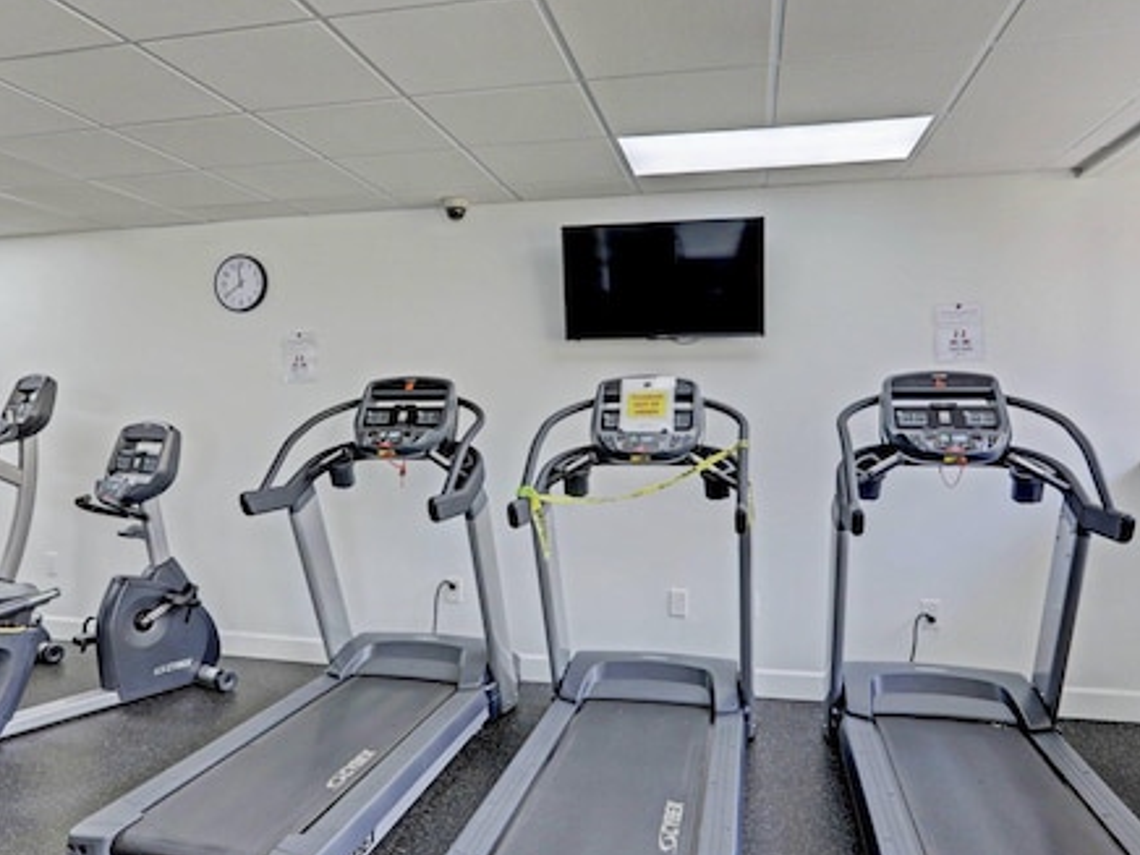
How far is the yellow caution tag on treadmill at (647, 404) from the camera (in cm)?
343.2
